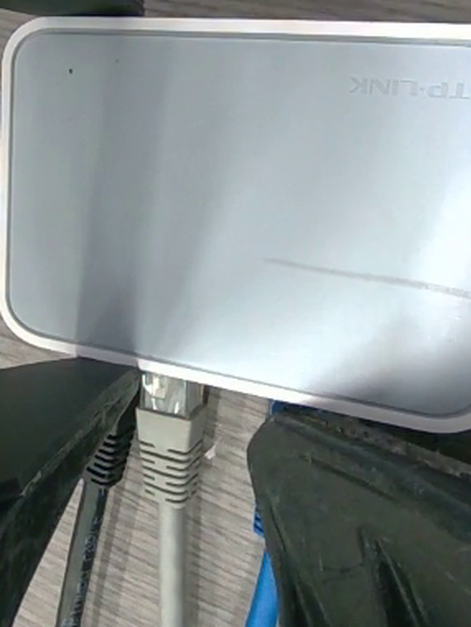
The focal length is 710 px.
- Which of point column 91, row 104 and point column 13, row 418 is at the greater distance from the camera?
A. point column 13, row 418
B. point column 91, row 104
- B
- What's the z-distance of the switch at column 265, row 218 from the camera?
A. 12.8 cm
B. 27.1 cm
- A
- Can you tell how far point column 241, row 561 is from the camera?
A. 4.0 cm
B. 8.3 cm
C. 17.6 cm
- C
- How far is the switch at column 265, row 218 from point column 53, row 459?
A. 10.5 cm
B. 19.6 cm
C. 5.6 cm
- C
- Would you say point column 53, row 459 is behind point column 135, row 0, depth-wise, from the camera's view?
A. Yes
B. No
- B
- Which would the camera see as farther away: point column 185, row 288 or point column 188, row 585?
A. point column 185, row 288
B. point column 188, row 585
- B
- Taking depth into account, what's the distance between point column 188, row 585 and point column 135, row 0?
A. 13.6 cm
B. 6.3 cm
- A
